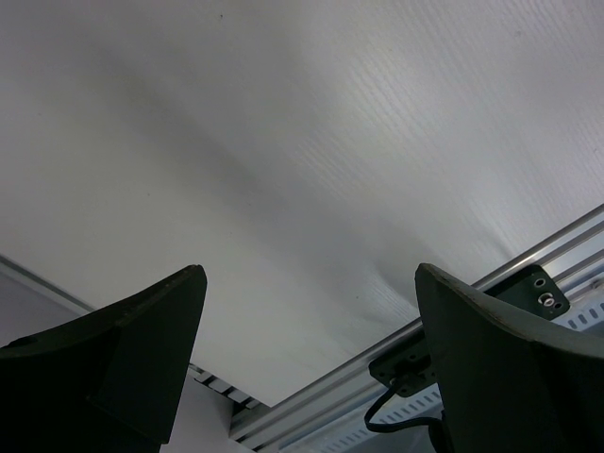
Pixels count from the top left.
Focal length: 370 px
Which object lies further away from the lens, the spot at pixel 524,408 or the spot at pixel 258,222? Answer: the spot at pixel 258,222
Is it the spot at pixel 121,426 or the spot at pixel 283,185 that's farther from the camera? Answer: the spot at pixel 283,185
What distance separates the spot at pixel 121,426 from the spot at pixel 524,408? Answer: 8.9 centimeters
